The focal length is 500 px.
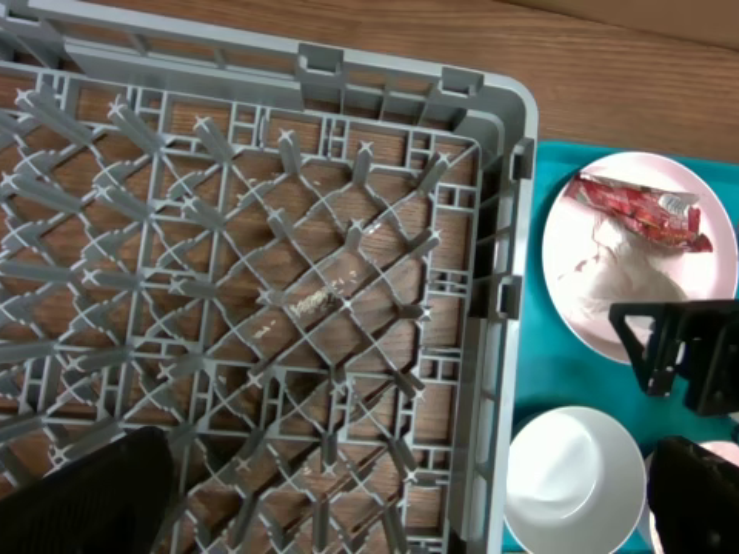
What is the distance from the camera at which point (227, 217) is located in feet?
1.304

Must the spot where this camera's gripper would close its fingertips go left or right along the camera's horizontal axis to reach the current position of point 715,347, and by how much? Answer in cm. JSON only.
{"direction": "right", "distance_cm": 20.2}

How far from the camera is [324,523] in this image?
378mm

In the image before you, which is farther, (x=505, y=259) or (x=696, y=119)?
(x=696, y=119)

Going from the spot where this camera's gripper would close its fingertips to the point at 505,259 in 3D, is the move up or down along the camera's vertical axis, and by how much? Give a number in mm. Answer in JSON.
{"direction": "up", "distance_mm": 46}

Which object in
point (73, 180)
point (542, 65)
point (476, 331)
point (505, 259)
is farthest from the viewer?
point (542, 65)

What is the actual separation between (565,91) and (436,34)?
12.9 centimetres

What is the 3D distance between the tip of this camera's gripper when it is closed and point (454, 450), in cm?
31.7

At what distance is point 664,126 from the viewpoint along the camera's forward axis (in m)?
0.450

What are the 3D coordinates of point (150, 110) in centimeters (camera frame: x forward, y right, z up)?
(40.1, -16.8, 12.9)

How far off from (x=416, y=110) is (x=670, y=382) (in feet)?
0.876

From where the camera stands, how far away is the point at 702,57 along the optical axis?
45.9 cm

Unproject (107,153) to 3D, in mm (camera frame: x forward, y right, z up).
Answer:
(403, -201, 96)

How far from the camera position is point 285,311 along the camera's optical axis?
15.62 inches

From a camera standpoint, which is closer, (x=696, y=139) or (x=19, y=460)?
(x=19, y=460)

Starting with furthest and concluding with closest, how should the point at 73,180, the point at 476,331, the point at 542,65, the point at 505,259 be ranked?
the point at 542,65
the point at 73,180
the point at 476,331
the point at 505,259

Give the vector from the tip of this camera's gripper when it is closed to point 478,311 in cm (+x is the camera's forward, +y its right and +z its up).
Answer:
(28.1, 7.6, 0.8)

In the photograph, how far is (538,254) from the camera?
1.395 feet

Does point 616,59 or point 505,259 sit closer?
point 505,259

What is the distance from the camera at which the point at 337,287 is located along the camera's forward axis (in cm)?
40.5

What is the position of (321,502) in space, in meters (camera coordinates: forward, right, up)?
(0.386, -0.036, -0.173)

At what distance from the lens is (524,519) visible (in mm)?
400

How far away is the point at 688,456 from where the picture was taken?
8.0cm

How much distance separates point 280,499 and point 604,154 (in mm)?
392

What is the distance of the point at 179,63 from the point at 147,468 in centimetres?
34.1

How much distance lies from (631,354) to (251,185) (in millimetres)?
313

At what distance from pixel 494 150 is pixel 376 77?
0.356 ft
